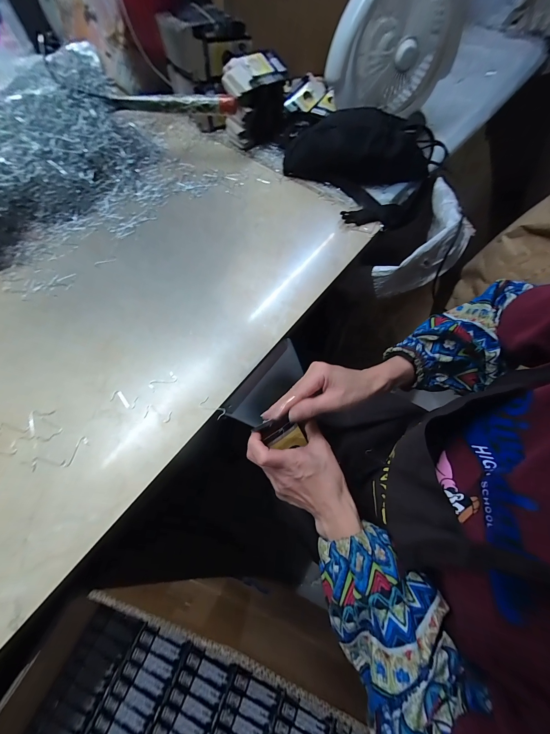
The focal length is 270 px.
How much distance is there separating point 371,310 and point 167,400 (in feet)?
1.68

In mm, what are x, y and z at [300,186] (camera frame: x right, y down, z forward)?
(50, -357, 528)

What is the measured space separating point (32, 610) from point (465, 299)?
3.956ft

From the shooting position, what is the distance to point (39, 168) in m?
0.42

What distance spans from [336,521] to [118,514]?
9.73 inches

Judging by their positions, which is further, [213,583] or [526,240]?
[526,240]

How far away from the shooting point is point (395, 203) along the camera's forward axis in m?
0.50

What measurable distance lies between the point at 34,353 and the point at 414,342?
51.8cm

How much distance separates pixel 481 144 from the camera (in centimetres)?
99.7

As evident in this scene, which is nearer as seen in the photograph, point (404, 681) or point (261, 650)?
point (404, 681)

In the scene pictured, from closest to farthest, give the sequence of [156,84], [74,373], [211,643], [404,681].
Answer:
[404,681] < [211,643] < [74,373] < [156,84]

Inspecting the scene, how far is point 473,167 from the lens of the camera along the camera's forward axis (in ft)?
3.55

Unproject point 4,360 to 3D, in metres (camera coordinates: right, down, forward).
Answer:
(-0.373, -0.009, 0.368)

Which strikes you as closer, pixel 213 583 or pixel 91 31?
pixel 213 583

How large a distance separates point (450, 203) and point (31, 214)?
77.1 cm

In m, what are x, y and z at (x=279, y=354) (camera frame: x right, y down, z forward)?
(0.006, -0.019, 0.401)

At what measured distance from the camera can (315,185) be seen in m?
0.53

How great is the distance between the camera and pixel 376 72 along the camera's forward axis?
0.52 m

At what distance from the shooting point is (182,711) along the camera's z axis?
1.180ft

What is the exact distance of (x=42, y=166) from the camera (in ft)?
1.38

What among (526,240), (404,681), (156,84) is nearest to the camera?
(404,681)

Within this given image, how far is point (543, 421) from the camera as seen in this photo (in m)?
0.22

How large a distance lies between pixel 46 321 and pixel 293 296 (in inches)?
14.58
